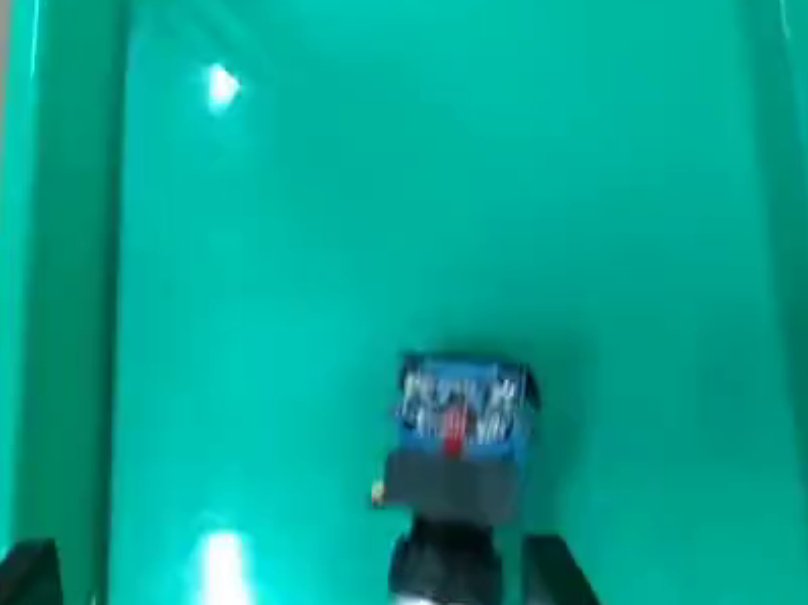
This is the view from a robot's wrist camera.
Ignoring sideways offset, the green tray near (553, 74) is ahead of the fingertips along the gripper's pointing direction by 88 millimetres.
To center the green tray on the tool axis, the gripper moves 70 millimetres right and 103 millimetres up.
